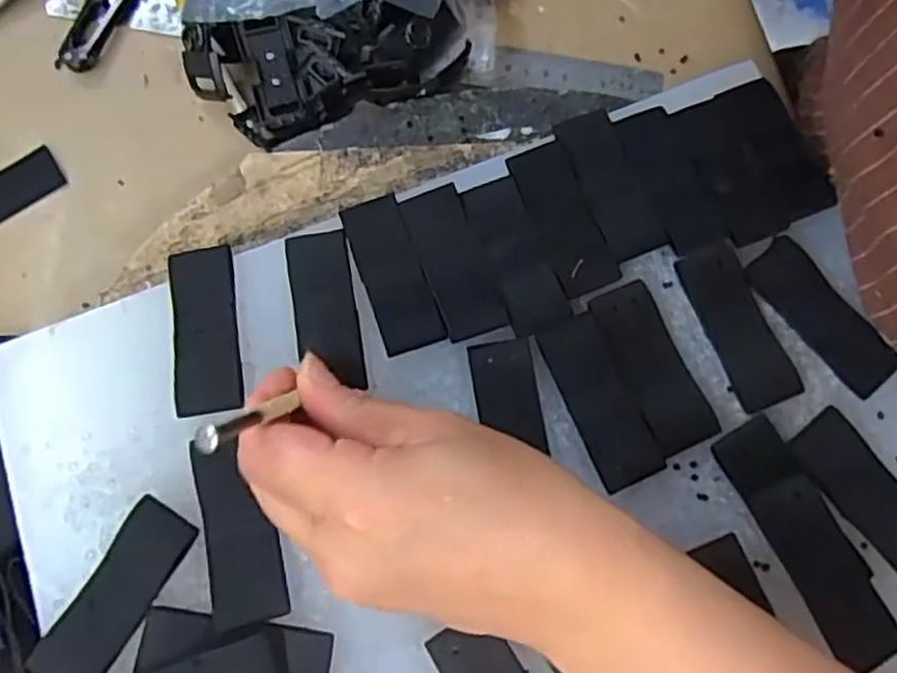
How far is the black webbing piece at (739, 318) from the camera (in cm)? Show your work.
Edges: (700, 250), (776, 404)
Actual size ≈ 7.0 cm
Size in pixels = sqrt((776 - 700)^2 + (404 - 250)^2) = 172 px
Focal length ≈ 730 px
Depth = focal length * actual size / size in pixels = 730 * 7.0 / 172 = 29.7 cm
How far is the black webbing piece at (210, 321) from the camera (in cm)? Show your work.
Edges: (197, 249), (210, 413)
Actual size ≈ 6.6 cm
Size in pixels = sqrt((210 - 197)^2 + (413 - 249)^2) = 165 px
Depth = focal length * actual size / size in pixels = 730 * 6.6 / 165 = 29.2 cm
